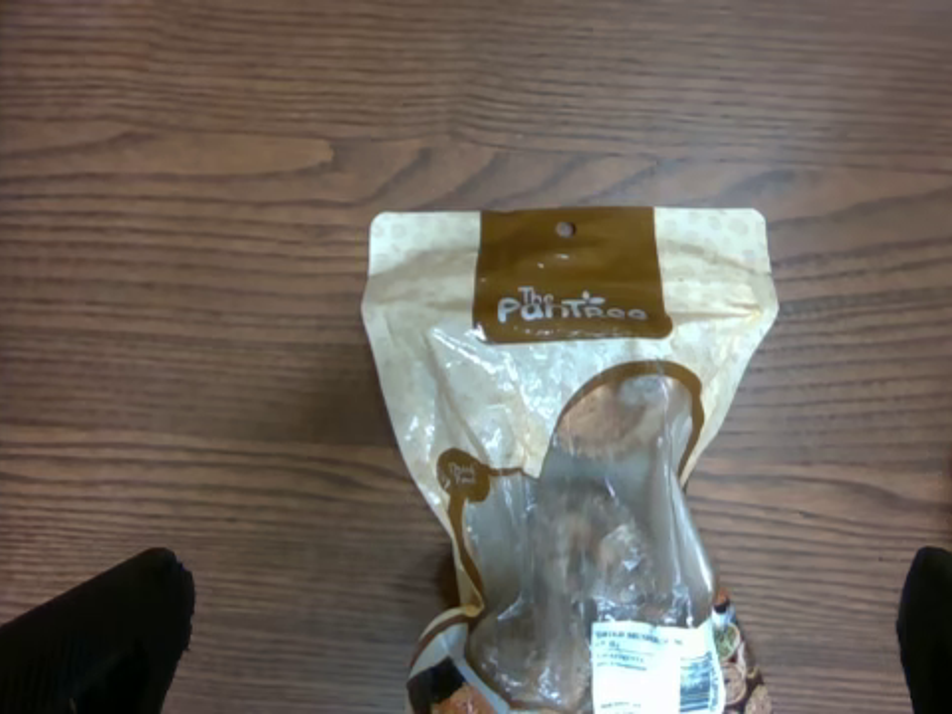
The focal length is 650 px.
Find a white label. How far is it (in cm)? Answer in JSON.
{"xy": [655, 663], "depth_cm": 23.0}
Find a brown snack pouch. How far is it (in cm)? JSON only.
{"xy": [566, 324], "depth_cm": 22.7}
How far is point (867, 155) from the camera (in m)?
0.259
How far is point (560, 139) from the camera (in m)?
0.259
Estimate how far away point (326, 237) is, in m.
0.259
